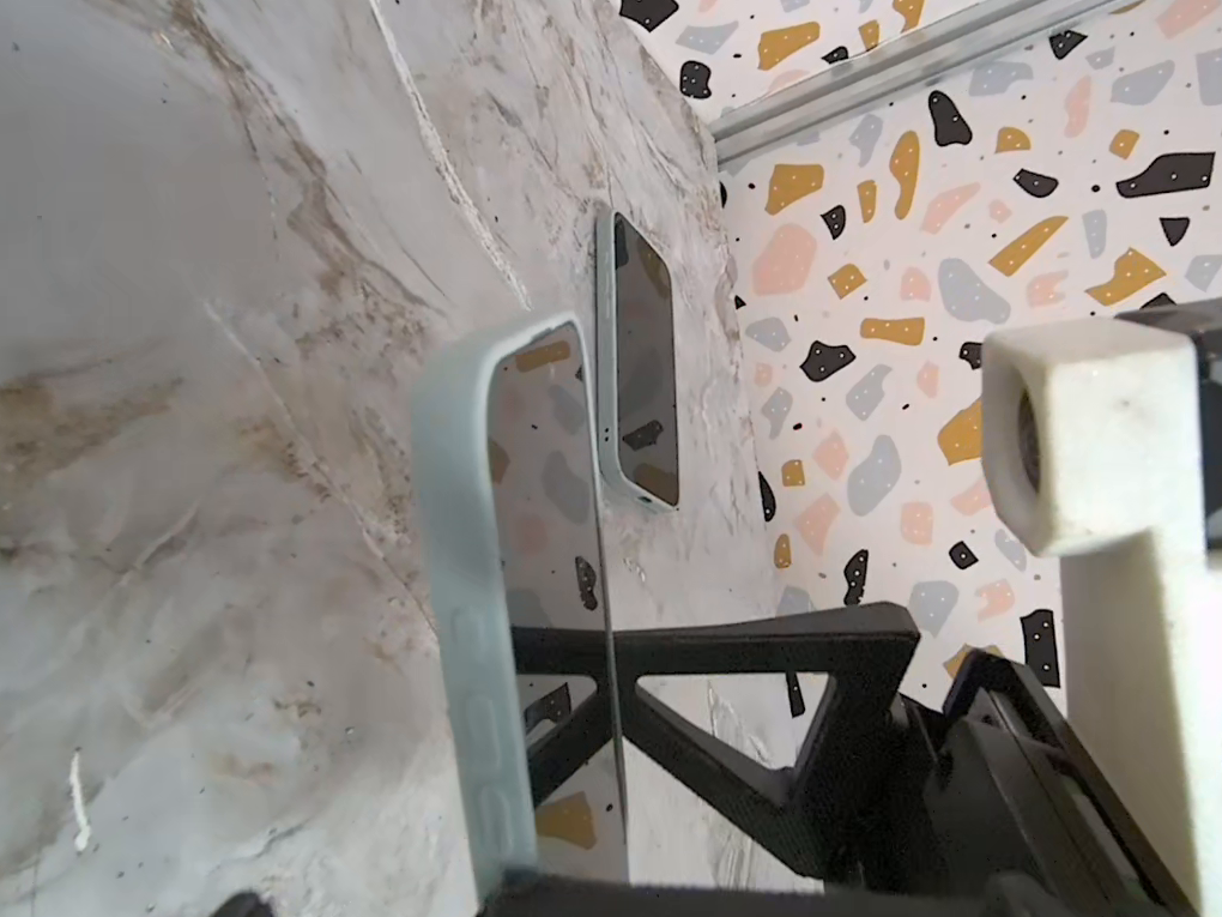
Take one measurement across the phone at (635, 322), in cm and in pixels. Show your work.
Actual size ≈ 15.1 cm
Opposite edges: (633, 225), (639, 502)
Size in the image = √((639 - 633)² + (502 - 225)²) = 277 px
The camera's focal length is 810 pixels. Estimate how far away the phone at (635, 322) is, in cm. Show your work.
Distance from the camera = focal length × actual size / size in the image = 810 × 15.1 / 277 = 44.2 cm
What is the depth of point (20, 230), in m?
0.18
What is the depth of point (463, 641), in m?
0.11
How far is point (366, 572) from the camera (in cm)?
25.1
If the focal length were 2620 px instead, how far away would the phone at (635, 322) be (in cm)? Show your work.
Distance from the camera = focal length × actual size / size in the image = 2620 × 15.1 / 277 = 142.8 cm
